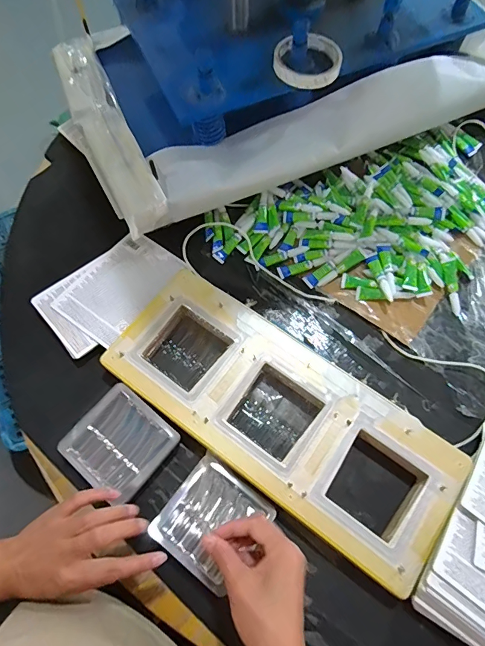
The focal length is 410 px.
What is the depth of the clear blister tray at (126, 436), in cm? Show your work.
Opposite edges: (153, 410), (87, 482)
True size ≈ 11.5 cm
Apparent size = √((153 − 87)² + (482 − 410)²) = 98 px
Depth = focal length × true size / apparent size = 410 × 11.5 / 98 = 48.1 cm
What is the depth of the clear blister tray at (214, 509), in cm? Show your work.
Opposite edges: (246, 484), (181, 565)
True size ≈ 11.3 cm
Apparent size = √((246 − 181)² + (565 − 484)²) = 104 px
Depth = focal length × true size / apparent size = 410 × 11.3 / 104 = 44.5 cm
